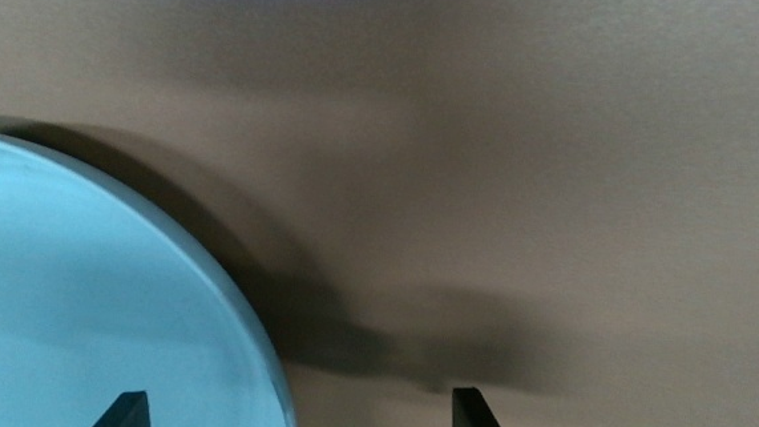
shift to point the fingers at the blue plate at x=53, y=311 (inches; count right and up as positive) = [-3.7, 0.7]
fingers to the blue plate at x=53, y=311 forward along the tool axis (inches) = 1.2
